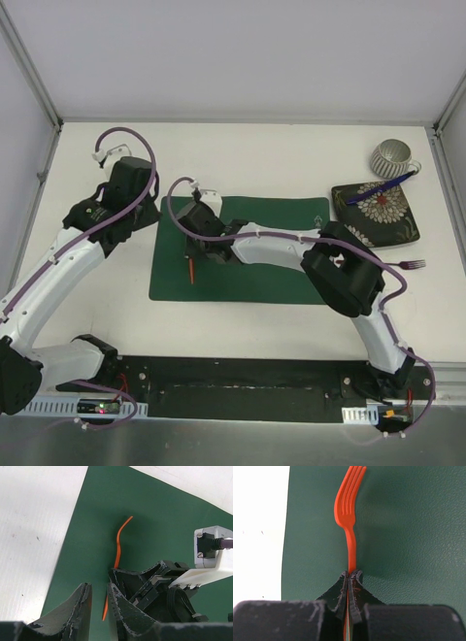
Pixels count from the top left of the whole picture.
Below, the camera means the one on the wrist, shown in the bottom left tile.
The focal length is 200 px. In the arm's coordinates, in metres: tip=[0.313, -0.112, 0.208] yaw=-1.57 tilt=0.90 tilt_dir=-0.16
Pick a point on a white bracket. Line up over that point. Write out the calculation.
White bracket: pixel (228, 564)
Spot straight below the gripper: (79, 575)
Gap right in the picture: about 0.123 m
Gap up in the picture: about 0.017 m
Picture right, in the arm's axes = (cos(yaw), sin(yaw)) = (cos(-1.57), sin(-1.57)) = (0.001, -1.000)
Picture up, in the arm's axes = (-sin(yaw), cos(yaw)) = (1.000, 0.001)
Move = gap right * picture right + gap up * picture up = 0.123 * (0.001, -1.000) + 0.017 * (1.000, 0.001) = (0.017, -0.123) m
Goal = tip + move = (0.313, -0.112) + (0.017, -0.123) = (0.330, -0.235) m
Distance to move = sqrt(0.017^2 + (-0.123)^2) = 0.124 m
Lined up before moving (within 0.02 m)? 0.124 >= 0.02, so no
